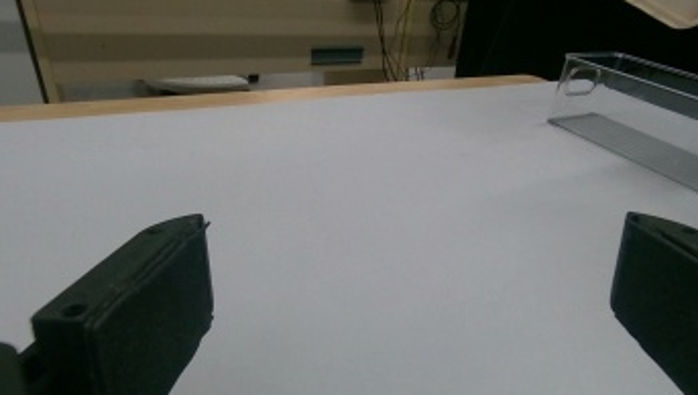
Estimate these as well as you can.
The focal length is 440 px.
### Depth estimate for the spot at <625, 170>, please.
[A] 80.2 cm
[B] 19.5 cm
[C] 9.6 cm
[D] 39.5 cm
D

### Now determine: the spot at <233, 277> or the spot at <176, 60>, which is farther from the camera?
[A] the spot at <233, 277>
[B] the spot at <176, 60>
B

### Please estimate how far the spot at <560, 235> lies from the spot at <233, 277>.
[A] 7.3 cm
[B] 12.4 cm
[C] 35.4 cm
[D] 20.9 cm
D

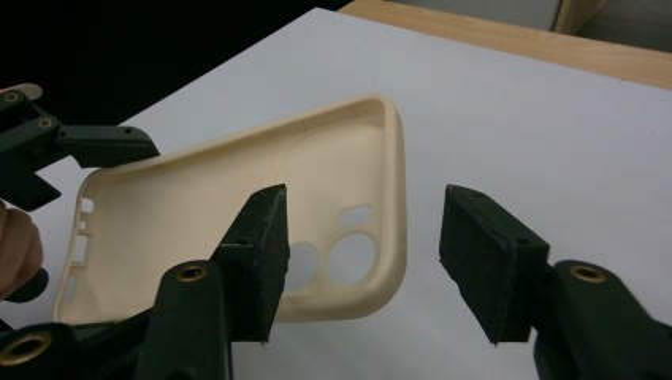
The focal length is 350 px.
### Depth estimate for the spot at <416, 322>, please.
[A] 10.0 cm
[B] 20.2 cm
B

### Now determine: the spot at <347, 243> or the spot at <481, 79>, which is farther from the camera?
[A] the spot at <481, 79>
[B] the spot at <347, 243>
A

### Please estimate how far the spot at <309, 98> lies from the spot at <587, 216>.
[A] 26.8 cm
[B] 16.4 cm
A

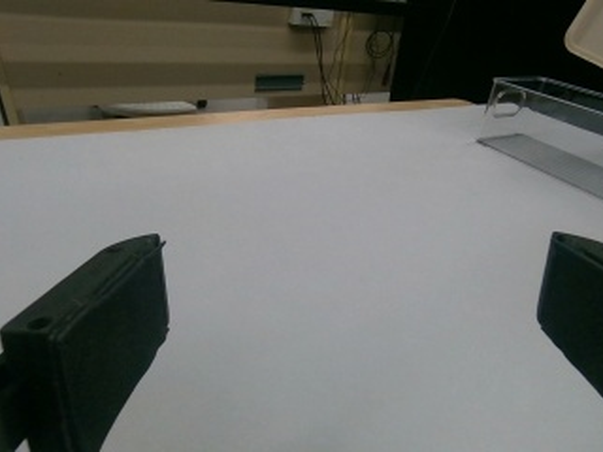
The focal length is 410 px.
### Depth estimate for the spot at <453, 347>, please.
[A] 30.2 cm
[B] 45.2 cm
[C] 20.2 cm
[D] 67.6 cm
C

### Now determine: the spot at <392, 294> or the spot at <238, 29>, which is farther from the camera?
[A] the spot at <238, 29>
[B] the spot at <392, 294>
A

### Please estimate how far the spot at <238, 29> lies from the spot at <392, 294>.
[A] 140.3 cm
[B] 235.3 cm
A

